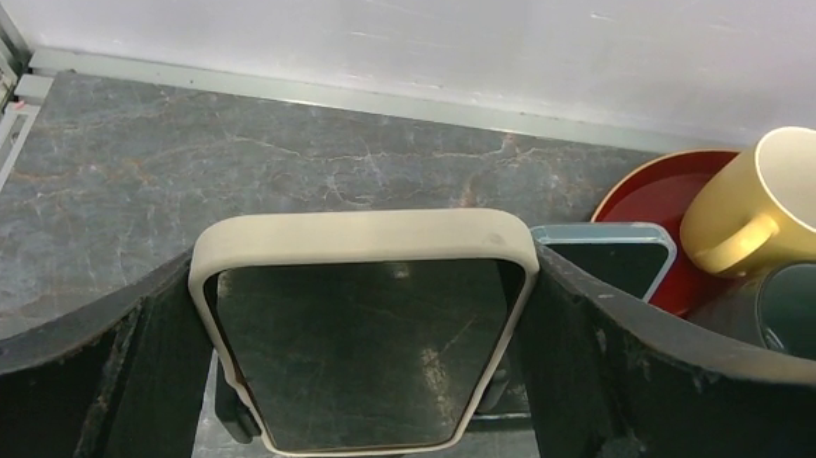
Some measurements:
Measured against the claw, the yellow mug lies right.
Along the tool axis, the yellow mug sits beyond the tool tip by 11 cm.
